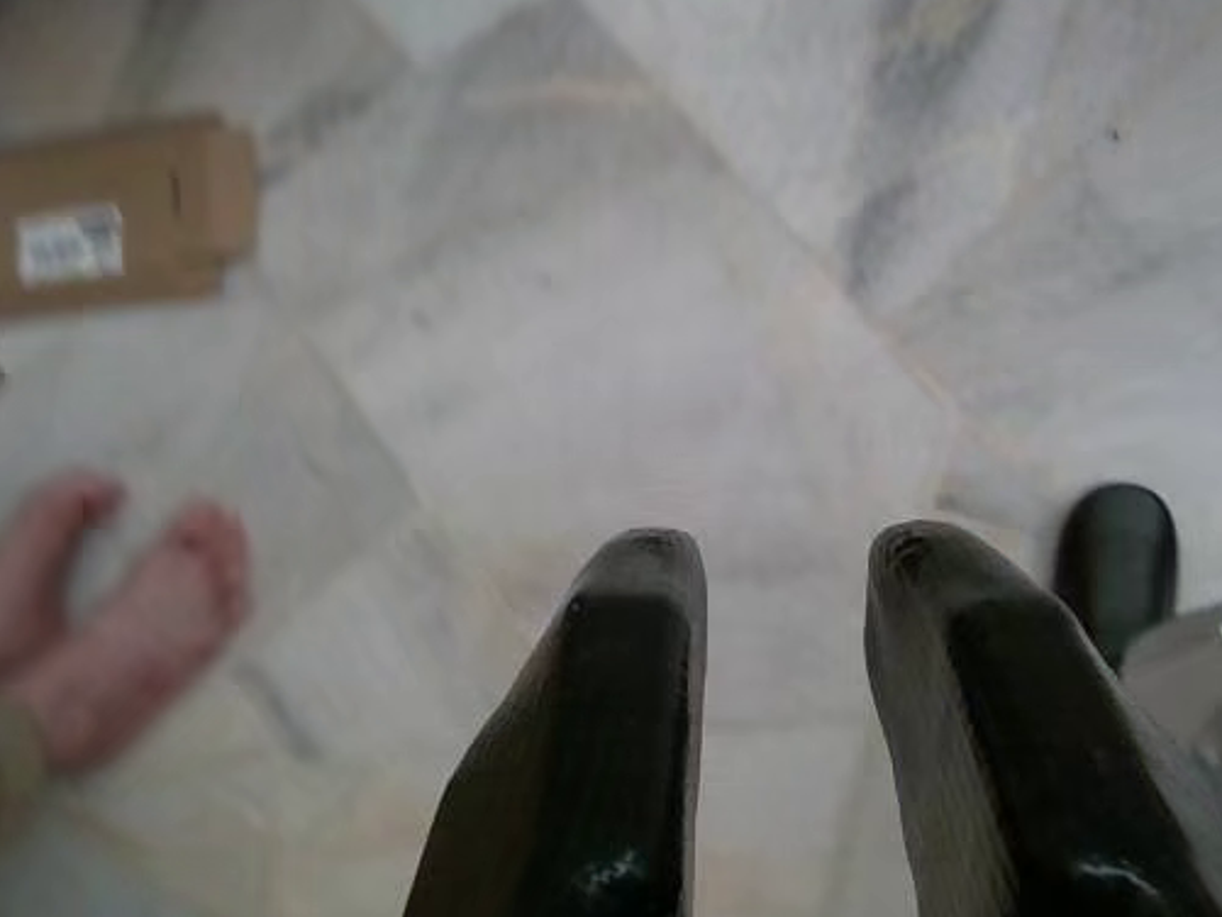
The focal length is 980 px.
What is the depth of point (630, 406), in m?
0.687
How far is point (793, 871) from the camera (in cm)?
64.2
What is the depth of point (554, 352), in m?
0.704
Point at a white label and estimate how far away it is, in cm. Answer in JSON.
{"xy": [98, 215], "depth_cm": 81.3}
